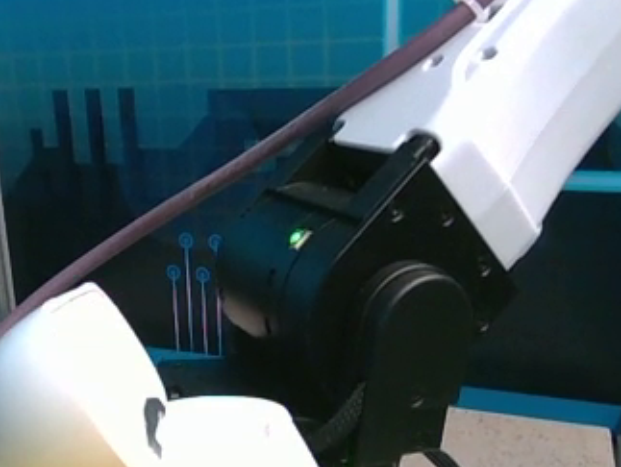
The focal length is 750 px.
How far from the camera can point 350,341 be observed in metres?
0.203

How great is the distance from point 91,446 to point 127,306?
0.841 meters

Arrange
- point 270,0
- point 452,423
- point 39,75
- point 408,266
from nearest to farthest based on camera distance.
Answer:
point 408,266, point 452,423, point 270,0, point 39,75

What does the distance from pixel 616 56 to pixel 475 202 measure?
72 millimetres

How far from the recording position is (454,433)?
669 millimetres

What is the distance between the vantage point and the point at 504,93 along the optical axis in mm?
225

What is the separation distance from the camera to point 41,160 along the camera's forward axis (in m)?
0.863

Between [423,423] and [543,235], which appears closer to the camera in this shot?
[423,423]

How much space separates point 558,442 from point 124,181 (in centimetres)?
51.8

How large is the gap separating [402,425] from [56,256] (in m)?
0.762

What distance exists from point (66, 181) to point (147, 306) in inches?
6.92

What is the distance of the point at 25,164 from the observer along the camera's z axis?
0.871 meters

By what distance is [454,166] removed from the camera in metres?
0.214

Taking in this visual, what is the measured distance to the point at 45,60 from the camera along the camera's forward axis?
2.717 feet

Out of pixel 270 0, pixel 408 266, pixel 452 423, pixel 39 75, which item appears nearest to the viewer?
pixel 408 266

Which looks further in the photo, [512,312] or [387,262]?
[512,312]

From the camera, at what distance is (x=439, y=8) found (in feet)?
2.298

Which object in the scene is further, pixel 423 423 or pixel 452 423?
pixel 452 423

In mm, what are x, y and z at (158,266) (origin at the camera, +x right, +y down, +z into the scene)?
(-176, 38, 854)

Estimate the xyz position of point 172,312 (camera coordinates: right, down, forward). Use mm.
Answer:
(-162, 92, 863)

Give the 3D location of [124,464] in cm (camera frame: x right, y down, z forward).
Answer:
(-1.7, 2.2, 6.8)

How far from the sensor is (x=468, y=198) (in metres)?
0.218
